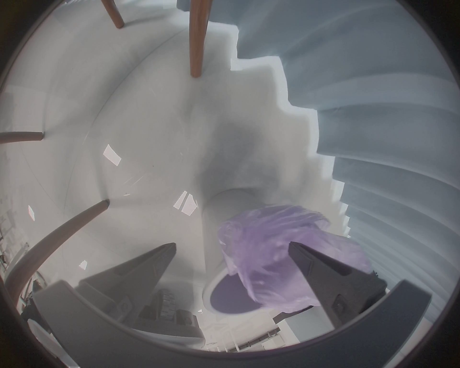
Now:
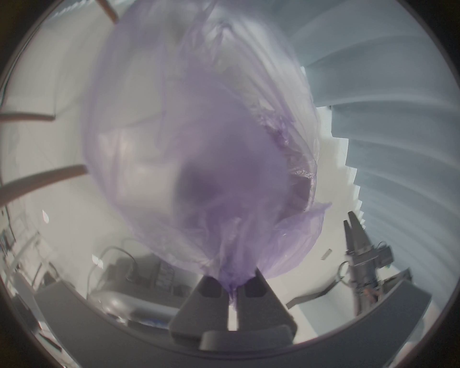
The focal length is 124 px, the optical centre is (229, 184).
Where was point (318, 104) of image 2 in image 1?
[326, 153]
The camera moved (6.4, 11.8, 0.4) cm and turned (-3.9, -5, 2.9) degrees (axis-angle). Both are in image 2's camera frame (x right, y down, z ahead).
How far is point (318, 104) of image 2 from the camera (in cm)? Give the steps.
Match in image 1: (326, 153)
Lens distortion: too large to triangulate
Depth ≈ 31.0 cm
